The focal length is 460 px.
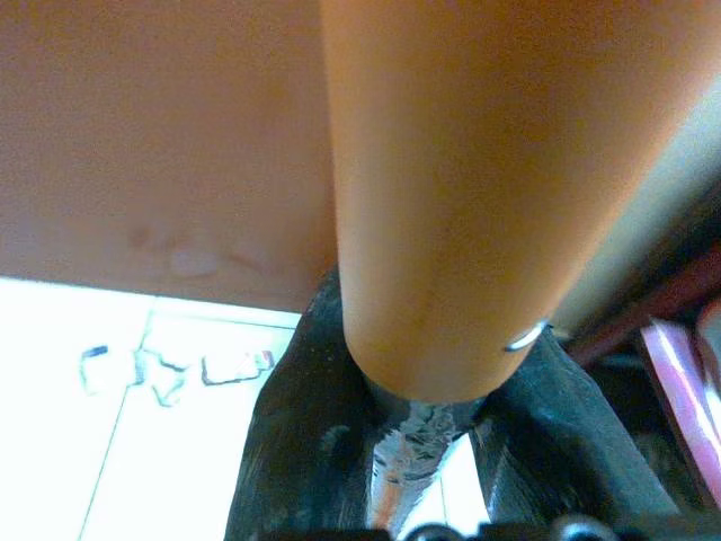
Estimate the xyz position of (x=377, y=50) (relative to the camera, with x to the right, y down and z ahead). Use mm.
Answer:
(1, -21, 43)

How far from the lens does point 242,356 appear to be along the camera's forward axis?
841mm

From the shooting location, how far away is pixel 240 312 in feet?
2.939

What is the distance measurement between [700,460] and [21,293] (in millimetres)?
1093

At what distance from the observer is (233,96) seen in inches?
22.03

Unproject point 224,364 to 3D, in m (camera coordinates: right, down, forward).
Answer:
(-0.253, 0.170, 0.823)

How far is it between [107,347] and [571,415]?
86.8cm

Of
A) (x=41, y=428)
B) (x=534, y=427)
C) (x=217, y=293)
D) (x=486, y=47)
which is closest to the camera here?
(x=486, y=47)

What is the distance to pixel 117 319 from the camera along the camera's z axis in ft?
2.679

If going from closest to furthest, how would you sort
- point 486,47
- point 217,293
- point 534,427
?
point 486,47
point 534,427
point 217,293

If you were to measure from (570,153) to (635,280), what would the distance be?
0.897 m

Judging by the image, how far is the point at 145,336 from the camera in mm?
813

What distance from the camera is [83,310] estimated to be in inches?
31.83

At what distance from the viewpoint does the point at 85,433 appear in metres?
0.710

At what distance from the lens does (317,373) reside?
6.4 centimetres

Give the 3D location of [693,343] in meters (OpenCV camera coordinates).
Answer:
(0.521, 0.116, 0.725)

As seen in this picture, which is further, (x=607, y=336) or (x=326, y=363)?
(x=607, y=336)

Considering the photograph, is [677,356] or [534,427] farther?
[677,356]

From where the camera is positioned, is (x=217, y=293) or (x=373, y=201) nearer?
(x=373, y=201)

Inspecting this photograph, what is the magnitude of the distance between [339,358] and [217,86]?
563 mm

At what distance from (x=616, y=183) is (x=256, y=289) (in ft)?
2.928

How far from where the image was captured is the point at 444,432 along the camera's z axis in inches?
2.87

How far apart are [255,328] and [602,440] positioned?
864mm
